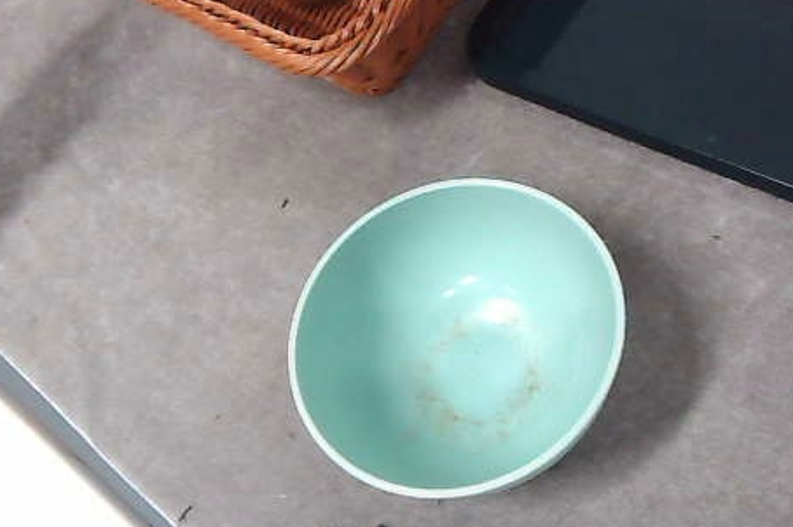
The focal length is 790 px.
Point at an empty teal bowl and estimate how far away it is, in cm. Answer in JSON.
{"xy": [460, 339], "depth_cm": 32.8}
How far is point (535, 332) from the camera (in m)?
0.31
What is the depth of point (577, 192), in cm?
33.5
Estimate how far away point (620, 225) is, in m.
0.32
